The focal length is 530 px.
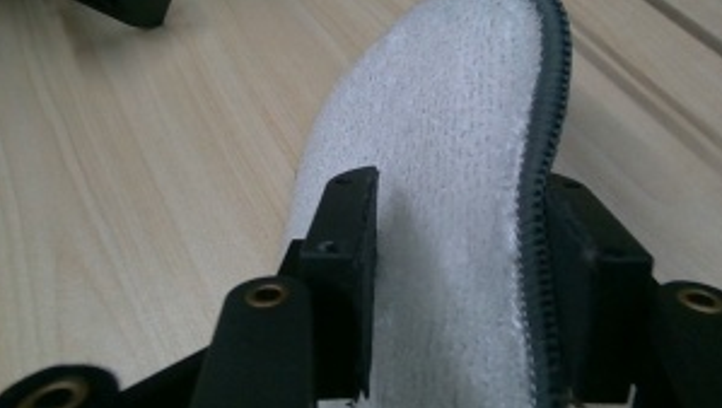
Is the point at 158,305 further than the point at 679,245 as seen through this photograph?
Yes

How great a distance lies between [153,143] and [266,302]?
147 mm

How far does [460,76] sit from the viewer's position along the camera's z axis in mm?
110

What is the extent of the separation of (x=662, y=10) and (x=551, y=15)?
4.10 inches

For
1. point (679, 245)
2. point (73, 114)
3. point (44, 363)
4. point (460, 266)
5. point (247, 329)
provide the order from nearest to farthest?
point (247, 329) < point (460, 266) < point (679, 245) < point (44, 363) < point (73, 114)

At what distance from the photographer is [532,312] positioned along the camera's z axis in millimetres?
79

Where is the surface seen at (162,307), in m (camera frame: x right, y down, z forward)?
(-0.060, 0.031, 0.166)

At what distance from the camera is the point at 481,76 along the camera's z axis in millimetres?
103

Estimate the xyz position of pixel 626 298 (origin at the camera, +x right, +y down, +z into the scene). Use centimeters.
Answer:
(3.5, 1.3, 6.8)

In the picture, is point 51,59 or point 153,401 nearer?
point 153,401

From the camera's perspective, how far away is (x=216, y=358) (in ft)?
0.20

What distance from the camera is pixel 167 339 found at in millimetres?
161

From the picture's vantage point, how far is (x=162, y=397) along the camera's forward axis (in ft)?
0.22

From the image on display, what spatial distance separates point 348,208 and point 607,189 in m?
0.10

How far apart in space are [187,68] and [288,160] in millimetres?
67

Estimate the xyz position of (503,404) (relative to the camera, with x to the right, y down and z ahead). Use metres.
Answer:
(0.021, 0.029, 0.076)

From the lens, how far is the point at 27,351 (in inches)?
6.65

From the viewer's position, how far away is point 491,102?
0.10 m

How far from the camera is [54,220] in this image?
0.624 feet

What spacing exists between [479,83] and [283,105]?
0.343 ft

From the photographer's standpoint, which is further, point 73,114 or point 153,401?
point 73,114

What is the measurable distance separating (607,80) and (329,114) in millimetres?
93

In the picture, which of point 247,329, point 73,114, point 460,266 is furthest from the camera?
point 73,114
